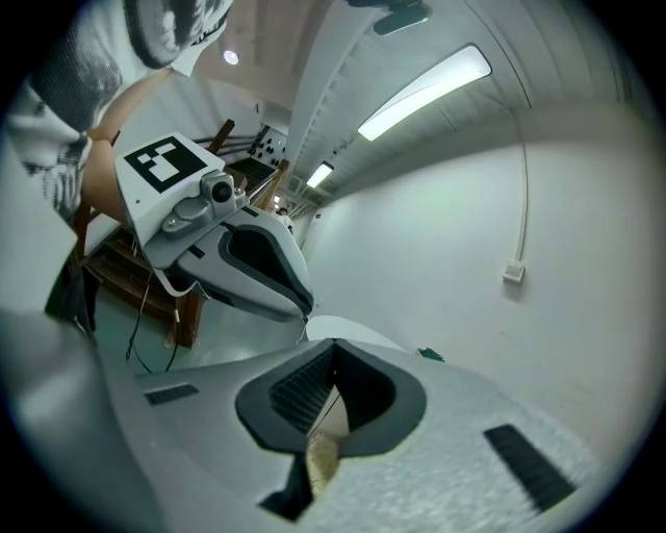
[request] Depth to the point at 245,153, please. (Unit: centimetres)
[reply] About 385.8 cm.
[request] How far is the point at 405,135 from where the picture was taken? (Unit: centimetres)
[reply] Maybe 135.9 cm.
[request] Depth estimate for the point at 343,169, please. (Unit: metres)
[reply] It's 2.631 m away.
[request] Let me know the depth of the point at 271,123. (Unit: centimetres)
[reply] The camera is 390.6 cm from the point at 271,123.
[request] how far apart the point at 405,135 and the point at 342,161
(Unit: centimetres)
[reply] approx 128.2 cm
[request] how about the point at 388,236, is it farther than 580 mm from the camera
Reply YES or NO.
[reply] YES.
